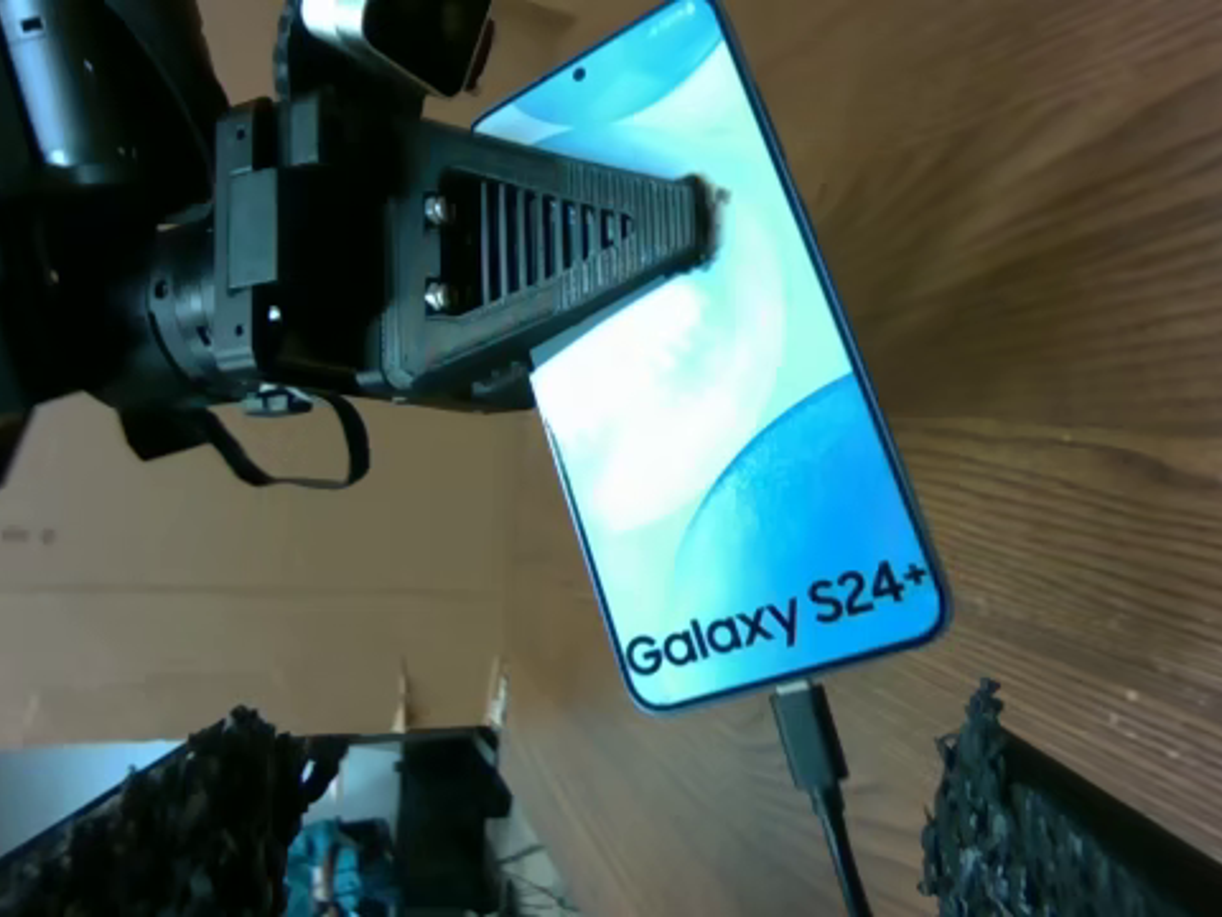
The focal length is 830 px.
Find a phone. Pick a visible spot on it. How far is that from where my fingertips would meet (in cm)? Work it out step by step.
Where the fingertips would meet: pixel (625, 758), depth ≈ 9.5 cm
Phone: pixel (731, 480), depth ≈ 17.8 cm
Ahead = object depth - fingertip depth = 17.8 - 9.5 = 8.3 cm
Right of the fingertips ≈ 2.3 cm
Down from the fingertips ≈ -2.9 cm
Distance = √(ahead² + right² + down²) = √(8.3² + 2.3² + (-2.9)²) = 9.1 cm
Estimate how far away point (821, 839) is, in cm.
40.3
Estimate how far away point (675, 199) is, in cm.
18.0
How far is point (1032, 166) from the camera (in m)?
0.314
